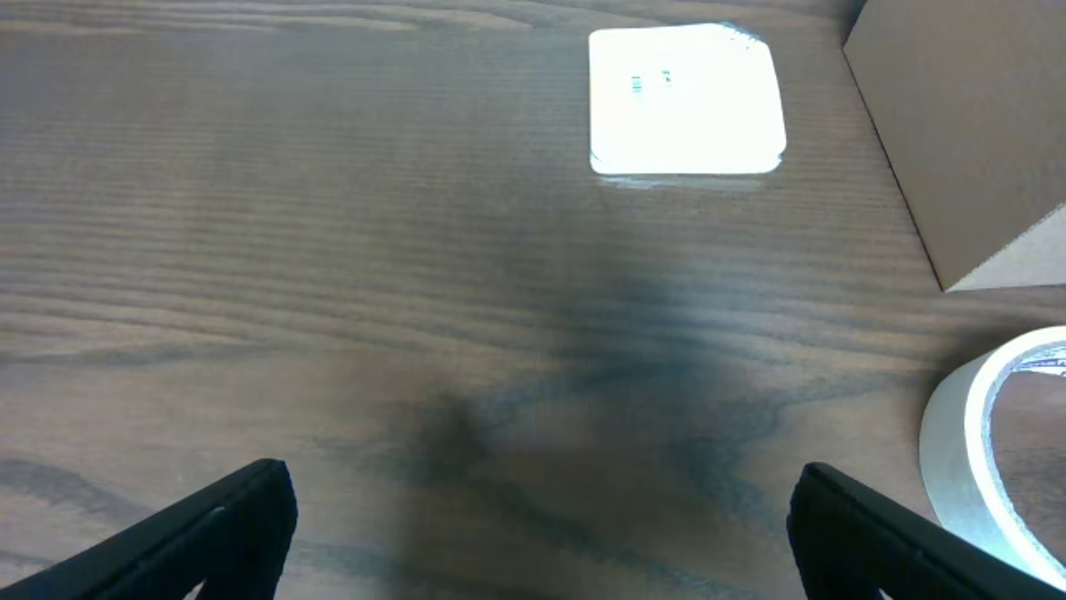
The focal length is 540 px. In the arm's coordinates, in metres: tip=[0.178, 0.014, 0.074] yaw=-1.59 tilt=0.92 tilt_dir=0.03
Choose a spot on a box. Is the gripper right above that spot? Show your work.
Box: pixel (956, 60)
Where the gripper would land: (549, 527)
Offset right in the picture: about 0.142 m
Offset up in the picture: about 0.146 m
Picture right, in the arm's axes = (cos(yaw), sin(yaw)) = (cos(-1.59), sin(-1.59)) = (-0.019, -1.000)
Picture up, in the arm's axes = (-sin(yaw), cos(yaw)) = (1.000, -0.019)
Move = offset right * picture right + offset up * picture up = 0.142 * (-0.019, -1.000) + 0.146 * (1.000, -0.019) = (0.143, -0.145) m
Target = tip + move = (0.178, 0.014) + (0.143, -0.145) = (0.321, -0.131) m
Distance to move = sqrt(0.143^2 + (-0.145)^2) = 0.204 m
Lined up (within 0.02 m)? 0.204 >= 0.02, so no
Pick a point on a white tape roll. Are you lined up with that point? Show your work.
White tape roll: pixel (978, 517)
Where the gripper would land: (549, 527)
Offset right in the picture: about 0.121 m
Offset up in the picture: about 0.002 m
Picture right, in the arm's axes = (cos(yaw), sin(yaw)) = (cos(-1.59), sin(-1.59)) = (-0.019, -1.000)
Picture up, in the arm's axes = (-sin(yaw), cos(yaw)) = (1.000, -0.019)
Move = offset right * picture right + offset up * picture up = 0.121 * (-0.019, -1.000) + 0.002 * (1.000, -0.019) = (0.000, -0.121) m
Target = tip + move = (0.178, 0.014) + (0.000, -0.121) = (0.178, -0.107) m
Distance to move = sqrt(0.000^2 + (-0.121)^2) = 0.121 m
Lined up (within 0.02 m)? 0.121 >= 0.02, so no
